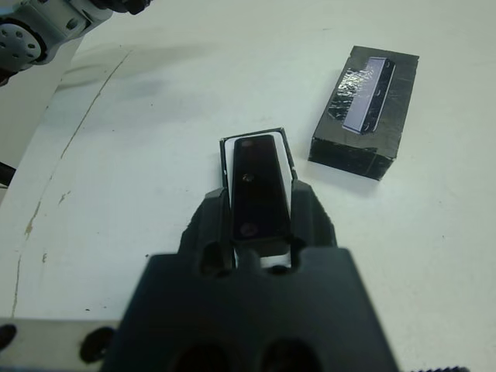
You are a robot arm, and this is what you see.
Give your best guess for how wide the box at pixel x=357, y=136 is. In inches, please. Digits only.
2.1
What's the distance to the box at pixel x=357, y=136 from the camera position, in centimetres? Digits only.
15.4
